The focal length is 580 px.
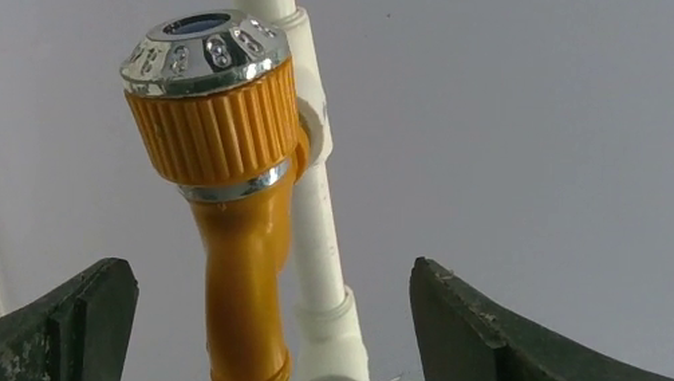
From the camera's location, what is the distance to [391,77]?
631 millimetres

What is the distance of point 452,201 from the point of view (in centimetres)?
65.4

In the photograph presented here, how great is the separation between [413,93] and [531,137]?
136 millimetres

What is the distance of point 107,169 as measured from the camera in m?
0.634

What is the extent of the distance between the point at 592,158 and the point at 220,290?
59.9 cm

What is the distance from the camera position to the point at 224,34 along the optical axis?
11.8 cm

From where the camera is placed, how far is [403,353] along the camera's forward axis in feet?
2.230

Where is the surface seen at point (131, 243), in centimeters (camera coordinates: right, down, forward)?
(-23.4, 6.0, 64.7)

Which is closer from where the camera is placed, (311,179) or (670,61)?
(311,179)

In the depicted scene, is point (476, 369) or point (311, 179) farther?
point (311, 179)

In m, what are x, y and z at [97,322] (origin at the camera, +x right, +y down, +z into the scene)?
(-0.049, 0.027, 0.114)

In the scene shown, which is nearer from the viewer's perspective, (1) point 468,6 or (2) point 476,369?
(2) point 476,369

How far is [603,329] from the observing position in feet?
2.240

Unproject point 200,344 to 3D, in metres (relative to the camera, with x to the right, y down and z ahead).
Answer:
(-0.160, 0.179, 0.668)

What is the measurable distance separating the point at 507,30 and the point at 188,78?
570 millimetres

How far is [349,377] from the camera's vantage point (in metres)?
0.288

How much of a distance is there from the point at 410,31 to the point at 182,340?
0.431m

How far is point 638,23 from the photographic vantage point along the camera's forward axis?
0.625 m

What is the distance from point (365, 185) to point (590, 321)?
30.0cm

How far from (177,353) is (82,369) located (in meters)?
0.601

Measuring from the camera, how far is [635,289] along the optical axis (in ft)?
2.213

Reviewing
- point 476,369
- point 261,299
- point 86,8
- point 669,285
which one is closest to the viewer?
point 476,369

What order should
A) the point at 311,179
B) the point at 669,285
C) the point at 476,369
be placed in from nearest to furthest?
1. the point at 476,369
2. the point at 311,179
3. the point at 669,285
